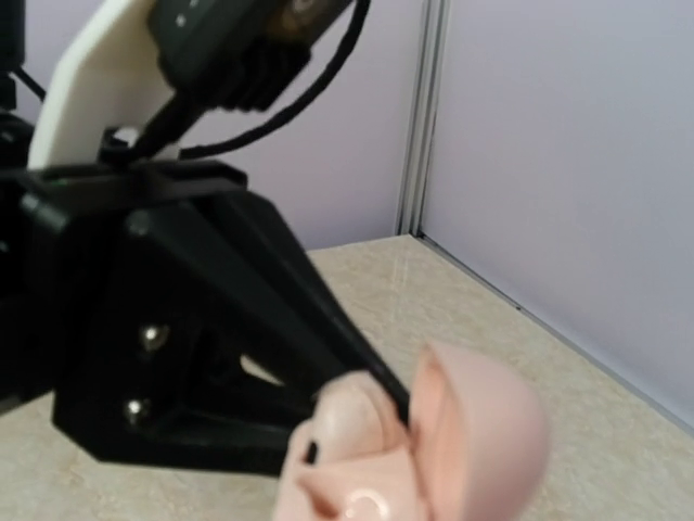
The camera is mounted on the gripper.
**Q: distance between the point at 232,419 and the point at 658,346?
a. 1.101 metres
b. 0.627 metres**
b

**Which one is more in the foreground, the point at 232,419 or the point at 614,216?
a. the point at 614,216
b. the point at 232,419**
b

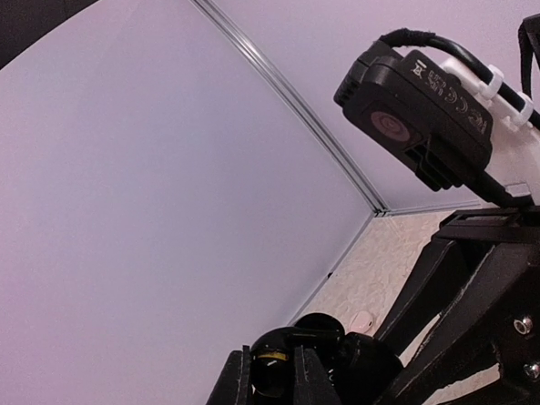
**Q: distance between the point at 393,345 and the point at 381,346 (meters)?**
0.018 metres.

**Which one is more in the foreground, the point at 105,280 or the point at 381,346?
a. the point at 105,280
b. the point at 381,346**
b

